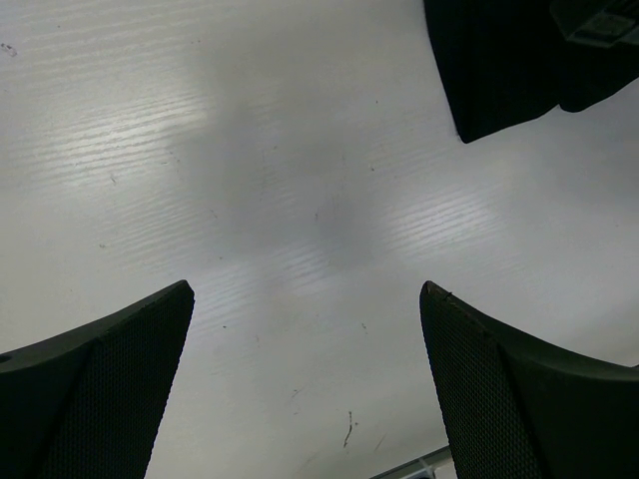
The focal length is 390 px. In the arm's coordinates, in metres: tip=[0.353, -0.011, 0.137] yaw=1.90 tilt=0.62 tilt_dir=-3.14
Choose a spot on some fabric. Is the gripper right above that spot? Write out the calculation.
Fabric: at (506, 62)
Going straight down, the gripper lands at: (270, 215)
Error right in the picture ≈ 0.159 m
Error up in the picture ≈ 0.100 m
Picture right, in the arm's axes = (cos(yaw), sin(yaw)) = (cos(1.90), sin(1.90)) = (-0.323, 0.946)
Picture up, in the arm's axes = (-sin(yaw), cos(yaw)) = (-0.946, -0.323)
Move = error right · picture right + error up · picture up = 0.159 · (-0.323, 0.946) + 0.100 · (-0.946, -0.323) = (-0.146, 0.118) m
Goal = tip + move = (0.353, -0.011) + (-0.146, 0.118) = (0.207, 0.107) m
Length of the move = √((-0.146)² + 0.118²) = 0.188 m
Lined up (within 0.02 m)? 0.188 ≥ 0.02, so no
